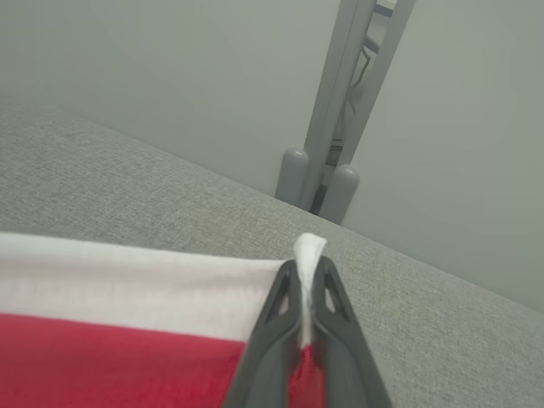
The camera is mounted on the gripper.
**Question:** Say which is more distant from the camera: the grey post @ x=338, y=96 or the spot at x=463, y=336.
**Answer:** the grey post @ x=338, y=96

**Question:** Please tell me the depth of the spot at x=407, y=57 as seen from the camera.
**Answer:** approximately 37.2 centimeters

**Question:** How far from the camera would you say the spot at x=420, y=369 is?
**Answer:** approximately 17.2 centimeters

**Question:** What distance is there between the spot at x=407, y=57 and the grey post @ x=338, y=96?
**Answer:** approximately 9.4 centimeters

**Question:** The spot at x=213, y=154 is how far from the camera?
**Answer:** approximately 55.4 centimeters

